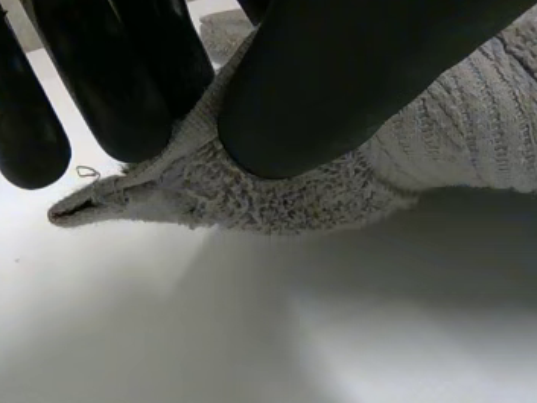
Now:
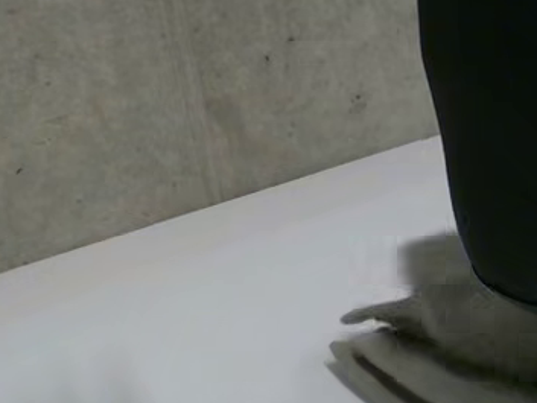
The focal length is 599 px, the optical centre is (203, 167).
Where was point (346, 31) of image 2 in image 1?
out of view
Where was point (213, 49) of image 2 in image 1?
out of view
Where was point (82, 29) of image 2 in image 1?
out of view
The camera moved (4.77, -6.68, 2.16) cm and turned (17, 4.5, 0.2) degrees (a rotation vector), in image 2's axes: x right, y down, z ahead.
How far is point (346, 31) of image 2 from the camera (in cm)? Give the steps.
In image 1: out of view, so can't triangulate
Depth by eye ≈ 74.5 cm
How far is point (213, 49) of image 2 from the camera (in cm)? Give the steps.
In image 1: out of view, so can't triangulate
Depth by eye ≈ 69.0 cm
